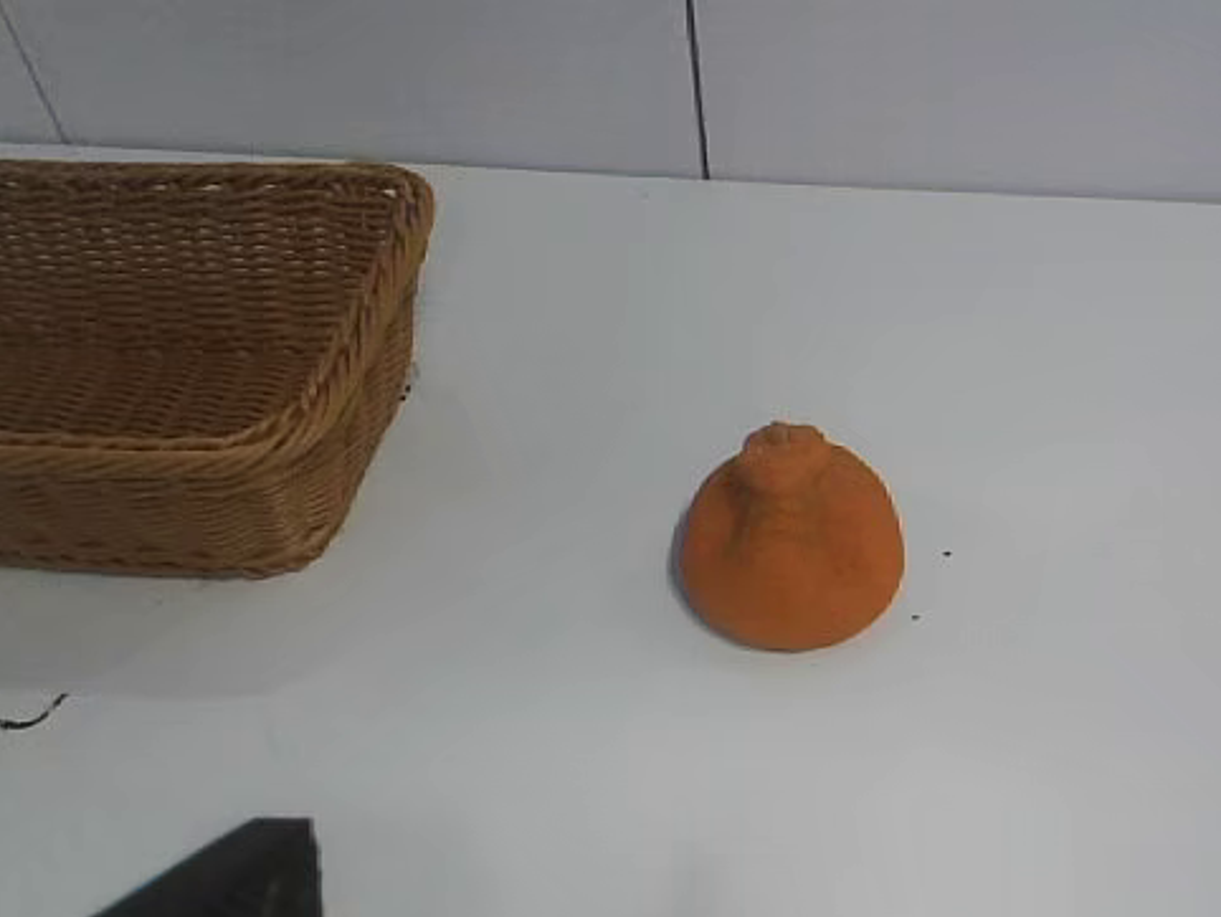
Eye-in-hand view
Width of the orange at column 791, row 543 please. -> 83 millimeters
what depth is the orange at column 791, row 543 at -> 448 millimeters
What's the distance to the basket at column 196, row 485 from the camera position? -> 432 millimeters
